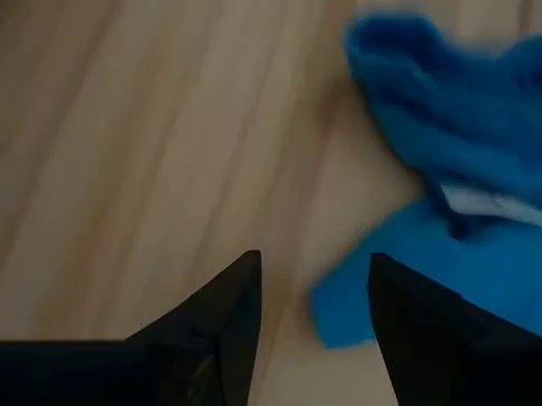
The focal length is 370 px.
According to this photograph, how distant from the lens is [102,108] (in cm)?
21.3

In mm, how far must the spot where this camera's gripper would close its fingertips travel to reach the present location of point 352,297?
93

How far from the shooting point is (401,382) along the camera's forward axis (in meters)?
0.08

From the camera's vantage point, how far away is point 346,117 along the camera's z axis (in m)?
0.23

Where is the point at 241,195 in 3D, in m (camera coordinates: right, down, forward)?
(-0.017, -0.004, 0.209)

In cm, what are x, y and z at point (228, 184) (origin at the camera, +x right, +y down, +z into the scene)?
(-2.4, -1.1, 21.0)

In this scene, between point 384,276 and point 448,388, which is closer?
point 448,388

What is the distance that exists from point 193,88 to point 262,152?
5.7 cm

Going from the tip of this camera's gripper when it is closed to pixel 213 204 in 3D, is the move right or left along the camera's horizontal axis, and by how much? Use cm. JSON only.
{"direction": "left", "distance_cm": 4.7}

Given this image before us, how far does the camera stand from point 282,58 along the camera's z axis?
230 millimetres

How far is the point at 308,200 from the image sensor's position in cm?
21.2

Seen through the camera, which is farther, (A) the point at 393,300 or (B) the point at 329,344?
(B) the point at 329,344

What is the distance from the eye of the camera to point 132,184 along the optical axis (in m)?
0.20

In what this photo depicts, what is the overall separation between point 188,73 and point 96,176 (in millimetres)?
80

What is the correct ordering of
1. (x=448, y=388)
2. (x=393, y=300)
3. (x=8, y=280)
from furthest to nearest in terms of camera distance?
(x=8, y=280) → (x=393, y=300) → (x=448, y=388)

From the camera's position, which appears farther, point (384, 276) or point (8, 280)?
point (8, 280)

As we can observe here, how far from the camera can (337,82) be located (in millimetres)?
230

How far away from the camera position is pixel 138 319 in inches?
7.50

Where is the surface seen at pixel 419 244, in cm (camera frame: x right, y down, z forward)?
(8.2, 2.3, 19.8)

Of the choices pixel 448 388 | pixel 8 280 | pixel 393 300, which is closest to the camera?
pixel 448 388

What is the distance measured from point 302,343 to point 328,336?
0.59 inches

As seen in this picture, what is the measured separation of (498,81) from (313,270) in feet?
0.52

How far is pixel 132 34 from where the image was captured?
8.82 inches

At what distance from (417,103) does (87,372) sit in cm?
21.7

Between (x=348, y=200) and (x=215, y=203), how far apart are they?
0.08 m

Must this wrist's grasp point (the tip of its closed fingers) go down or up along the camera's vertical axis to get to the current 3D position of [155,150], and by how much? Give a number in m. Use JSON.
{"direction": "up", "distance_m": 0.050}

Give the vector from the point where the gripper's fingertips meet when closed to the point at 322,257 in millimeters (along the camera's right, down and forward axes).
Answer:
(13, 11, 97)
